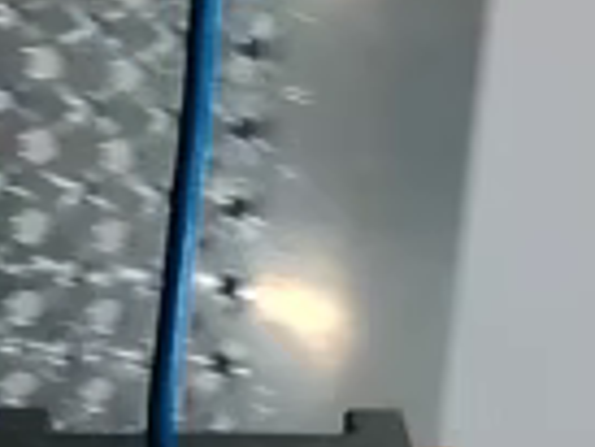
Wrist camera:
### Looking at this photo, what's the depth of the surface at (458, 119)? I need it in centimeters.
~34.3 cm

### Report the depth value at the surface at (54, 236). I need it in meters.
~0.315 m

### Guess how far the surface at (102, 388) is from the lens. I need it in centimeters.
~32.0 cm

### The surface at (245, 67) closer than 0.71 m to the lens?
Yes

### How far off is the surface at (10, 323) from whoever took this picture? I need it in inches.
~12.3 in

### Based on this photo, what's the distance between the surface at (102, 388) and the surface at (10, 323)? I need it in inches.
~1.1 in

